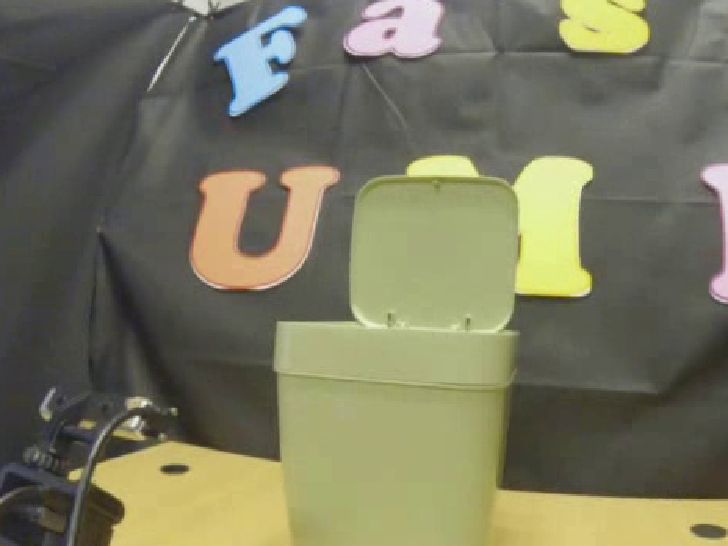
Estimate how far from the lens the bin near (x=396, y=479) is.
[A] 698 millimeters
[B] 107 millimeters
[C] 200 millimeters
[D] 374 millimeters
D
What's the depth to the surface at (x=332, y=496)?
[A] 390 millimeters
[B] 219 millimeters
A
Give me the range from the camera to the surface at (x=191, y=102).
[A] 635 millimeters
[B] 180 millimeters
[C] 1191 millimeters
[D] 338 millimeters
C
I want to know how far the surface at (x=392, y=324) is from the camera.
[A] 1192 millimeters
[B] 585 millimeters
B
Find the distance between the surface at (x=644, y=466) and the camera.
[A] 1017 millimeters
[B] 460 millimeters
[C] 684 millimeters
C
